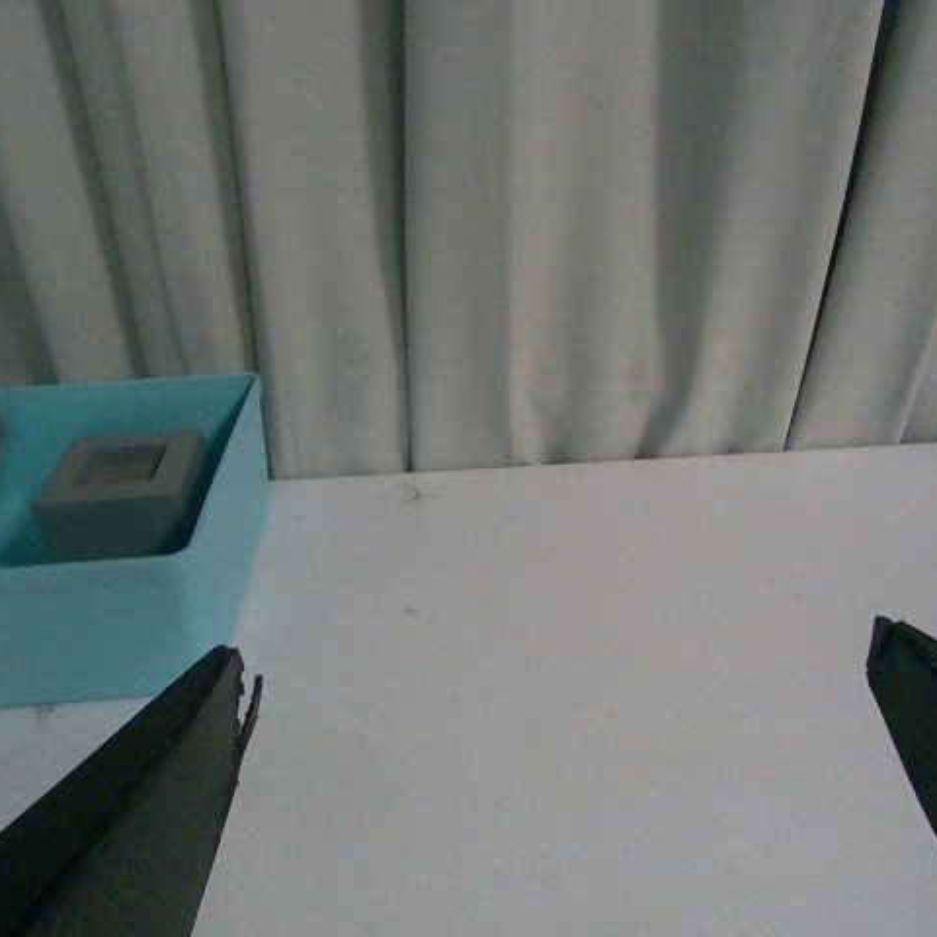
State whether the blue box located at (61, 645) appears left or right of the gripper. Answer in JSON.
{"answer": "left"}

The blue box: still ahead of the fingertips after they advance 54 cm in the direction they face? Answer in JSON.
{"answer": false}

How far would my fingertips travel in a straight line to get to the square-recess cube located at (118, 496) (cm)? Round it. Answer in JSON.
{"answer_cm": 43}

